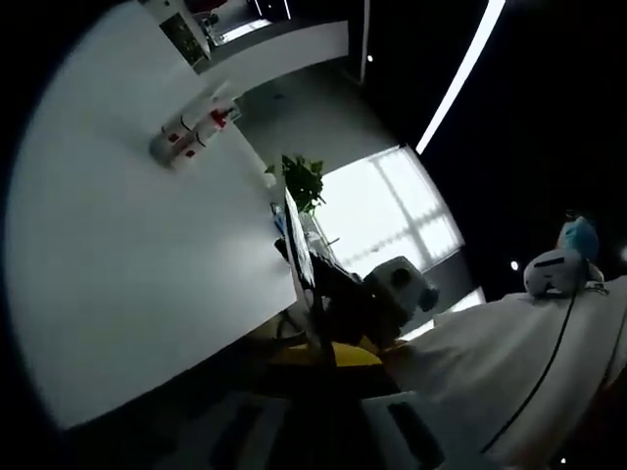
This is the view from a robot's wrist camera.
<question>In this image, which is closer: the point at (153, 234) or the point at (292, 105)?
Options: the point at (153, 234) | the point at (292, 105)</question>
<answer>the point at (153, 234)</answer>
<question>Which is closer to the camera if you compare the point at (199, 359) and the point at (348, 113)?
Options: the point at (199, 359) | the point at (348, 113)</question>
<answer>the point at (199, 359)</answer>
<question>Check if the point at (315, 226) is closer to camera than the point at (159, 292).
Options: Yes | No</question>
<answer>No</answer>
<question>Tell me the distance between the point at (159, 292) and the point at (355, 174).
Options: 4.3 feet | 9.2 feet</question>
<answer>9.2 feet</answer>
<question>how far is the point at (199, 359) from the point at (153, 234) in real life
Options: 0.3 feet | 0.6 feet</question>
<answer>0.6 feet</answer>
